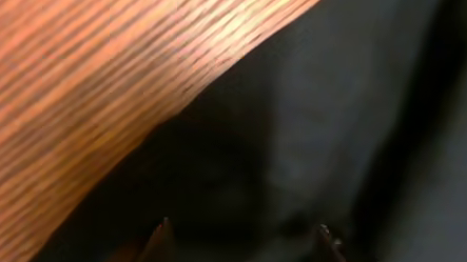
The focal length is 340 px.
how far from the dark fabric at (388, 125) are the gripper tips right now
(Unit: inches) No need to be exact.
Something like 3 inches.
